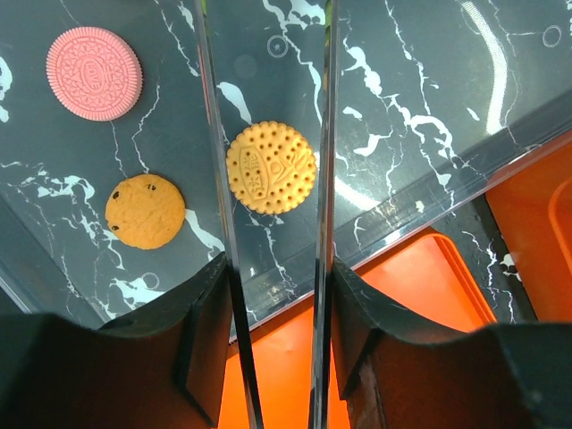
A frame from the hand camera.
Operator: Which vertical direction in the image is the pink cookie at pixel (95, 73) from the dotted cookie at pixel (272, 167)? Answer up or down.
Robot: up
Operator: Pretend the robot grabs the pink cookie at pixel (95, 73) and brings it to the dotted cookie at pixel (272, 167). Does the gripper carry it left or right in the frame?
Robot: right
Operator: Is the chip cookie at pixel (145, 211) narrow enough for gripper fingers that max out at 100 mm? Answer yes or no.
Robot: yes
